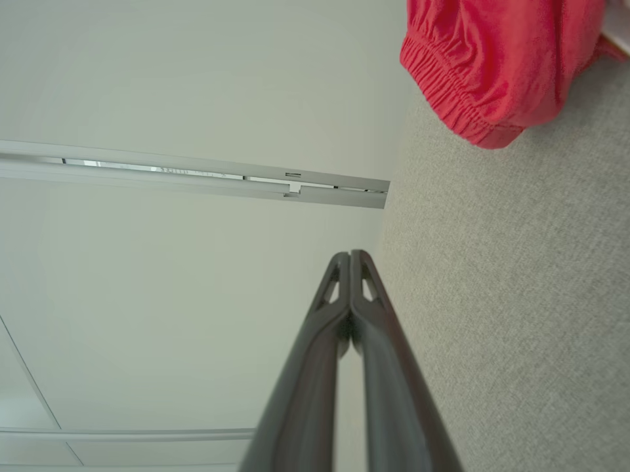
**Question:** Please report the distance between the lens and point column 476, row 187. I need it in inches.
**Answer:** Close to 8 in.

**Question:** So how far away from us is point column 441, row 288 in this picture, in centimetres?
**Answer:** Somewhere near 24 cm.

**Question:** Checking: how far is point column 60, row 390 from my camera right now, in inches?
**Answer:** Point column 60, row 390 sits about 40 in away.

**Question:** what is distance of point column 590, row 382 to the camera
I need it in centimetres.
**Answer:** About 12 cm.

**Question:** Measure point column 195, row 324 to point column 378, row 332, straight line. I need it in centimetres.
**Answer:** ~96 cm

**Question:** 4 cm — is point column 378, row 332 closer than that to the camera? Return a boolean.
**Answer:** false

